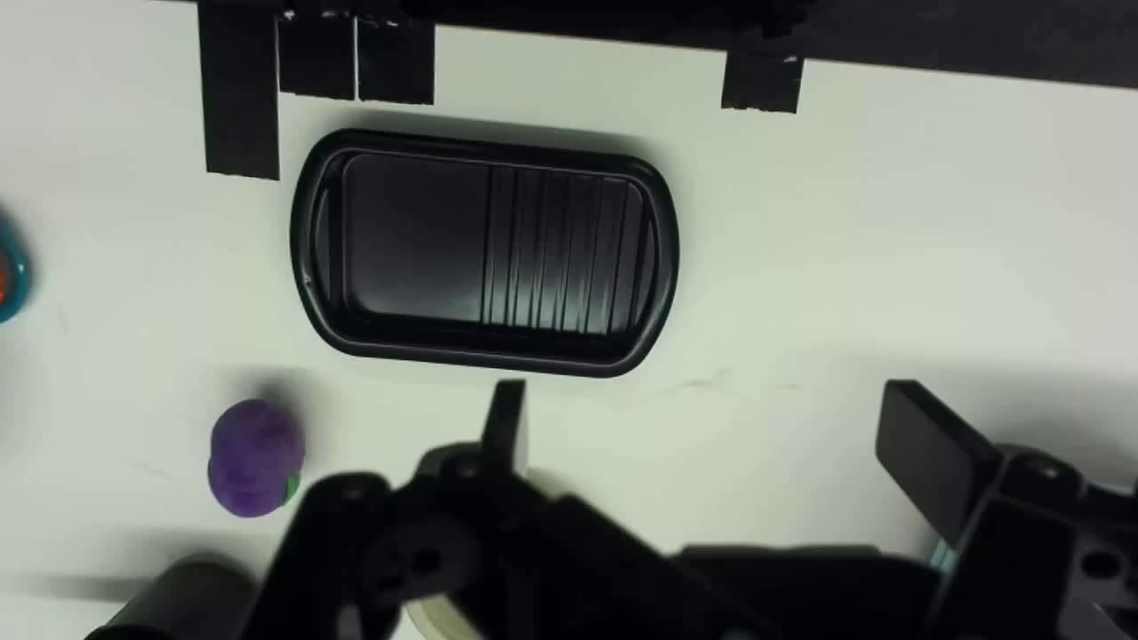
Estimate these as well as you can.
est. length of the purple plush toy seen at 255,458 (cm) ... 8.3
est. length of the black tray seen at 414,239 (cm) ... 25.9
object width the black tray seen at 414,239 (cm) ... 15.3
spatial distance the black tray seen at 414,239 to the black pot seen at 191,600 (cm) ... 32.7
